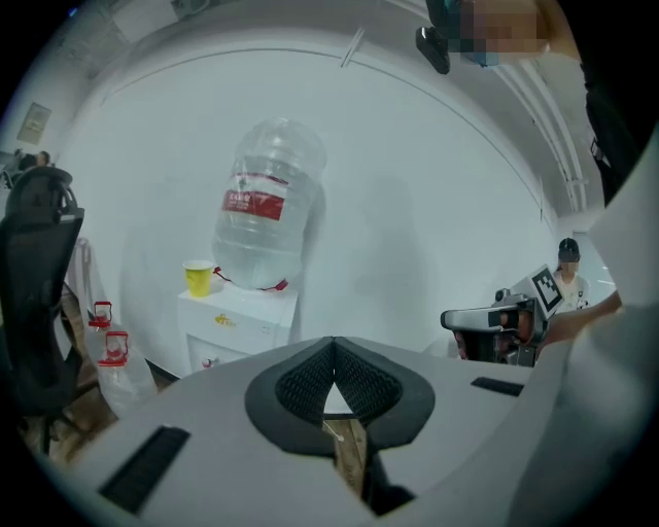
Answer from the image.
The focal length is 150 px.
Give me the range from the camera to the spot at pixel 316,153. I need it in inches. No need to be exact. Digits only.
16

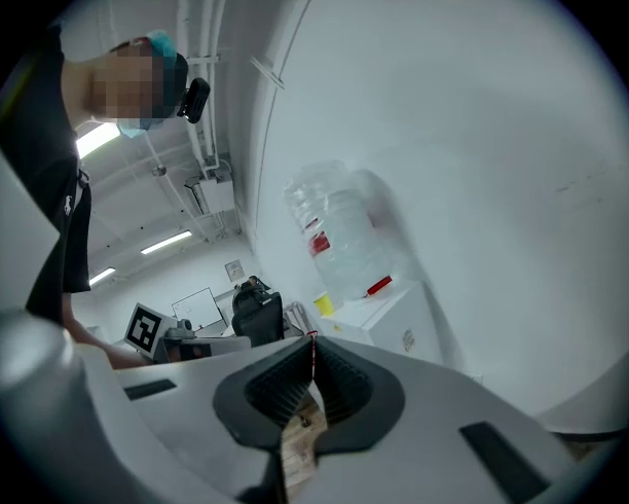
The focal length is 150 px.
Give me the range from the camera to the spot at pixel 224,225. I need it in inches. No need to be exact. Digits only.
154

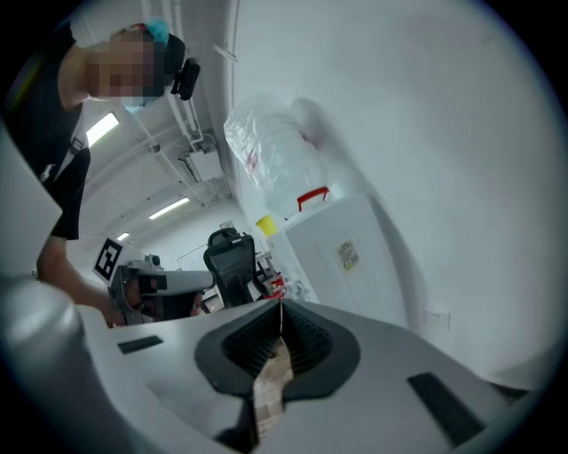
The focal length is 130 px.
Give me the range from the camera to the spot at pixel 179,260. I need it in inches. No need to be exact. Digits only.
143

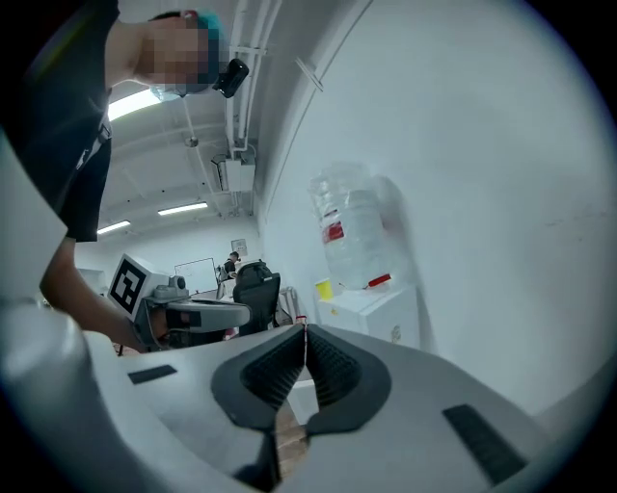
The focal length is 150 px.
Give me the range from the camera to the spot at pixel 340,124. I need it in inches. No need to be exact. Digits only.
25

